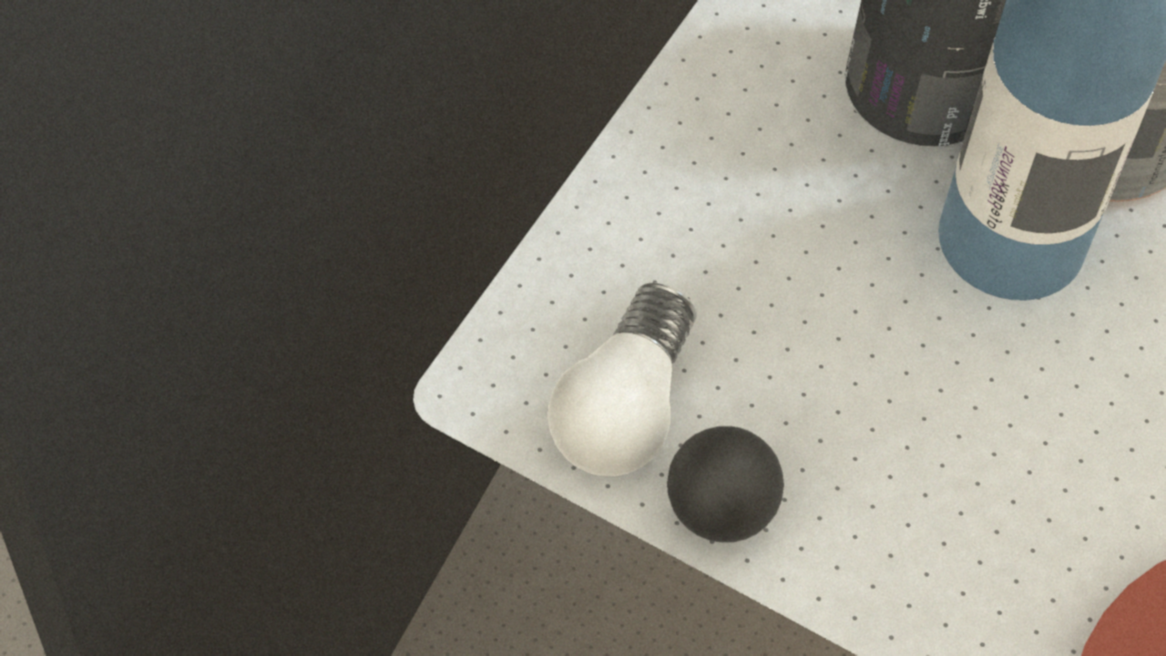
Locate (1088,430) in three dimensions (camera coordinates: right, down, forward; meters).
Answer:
(0.194, 0.039, 0.900)

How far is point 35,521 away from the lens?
86.1 centimetres

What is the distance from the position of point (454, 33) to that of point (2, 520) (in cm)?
34.2

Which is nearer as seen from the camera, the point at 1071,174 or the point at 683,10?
the point at 1071,174

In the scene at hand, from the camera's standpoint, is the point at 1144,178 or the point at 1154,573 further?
the point at 1144,178

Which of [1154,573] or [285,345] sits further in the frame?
[285,345]

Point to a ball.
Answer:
(725, 484)

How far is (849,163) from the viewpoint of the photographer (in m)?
0.962

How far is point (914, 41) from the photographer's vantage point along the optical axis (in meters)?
0.912

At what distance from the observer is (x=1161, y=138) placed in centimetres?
91.9

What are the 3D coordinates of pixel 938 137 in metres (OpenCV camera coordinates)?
(0.146, -0.078, 0.957)

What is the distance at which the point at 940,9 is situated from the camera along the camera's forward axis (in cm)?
89.1

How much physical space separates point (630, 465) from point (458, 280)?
0.440 m

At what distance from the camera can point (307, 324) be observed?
3.495 feet

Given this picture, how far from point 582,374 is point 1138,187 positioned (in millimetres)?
254

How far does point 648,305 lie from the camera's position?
88.2 centimetres

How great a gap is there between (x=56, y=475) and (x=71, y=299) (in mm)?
83

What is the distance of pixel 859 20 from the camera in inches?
37.15
